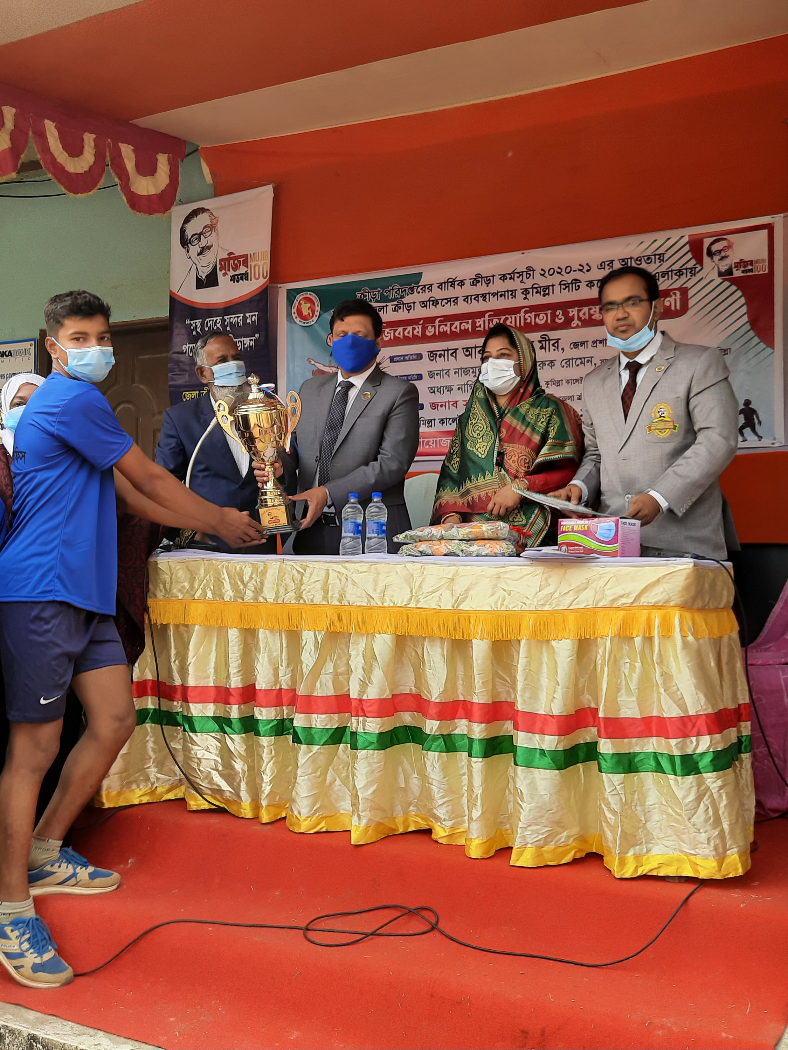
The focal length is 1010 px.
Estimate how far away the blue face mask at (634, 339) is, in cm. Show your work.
Edge pixels: (606, 342), (652, 322)
Real span ≈ 14.3 cm
Span in pixels = √((652 − 606)² + (342 − 322)²) = 50 px
Depth = focal length × real span / span in pixels = 1010 × 14.3 / 50 = 288.9 cm
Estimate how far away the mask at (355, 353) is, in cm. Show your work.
Edge pixels: (331, 350), (379, 350)
Real span ≈ 15.4 cm
Span in pixels = 379 − 331 = 48 px
Depth = focal length × real span / span in pixels = 1010 × 15.4 / 48 = 324.0 cm
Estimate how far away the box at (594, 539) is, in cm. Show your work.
Edge pixels: (558, 536), (640, 538)
Real span ≈ 21.7 cm
Span in pixels = √((640 − 558)² + (538 − 536)²) = 82 px
Depth = focal length × real span / span in pixels = 1010 × 21.7 / 82 = 267.3 cm
